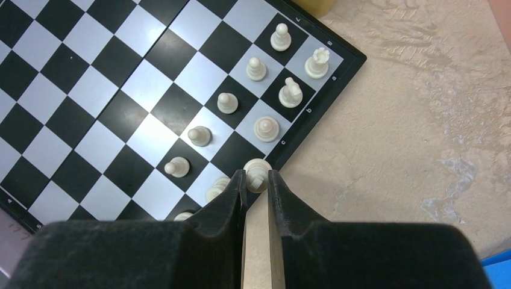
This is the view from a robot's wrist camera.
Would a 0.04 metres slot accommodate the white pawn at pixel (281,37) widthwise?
Yes.
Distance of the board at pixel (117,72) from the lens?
Roughly 0.212 metres from the viewpoint.
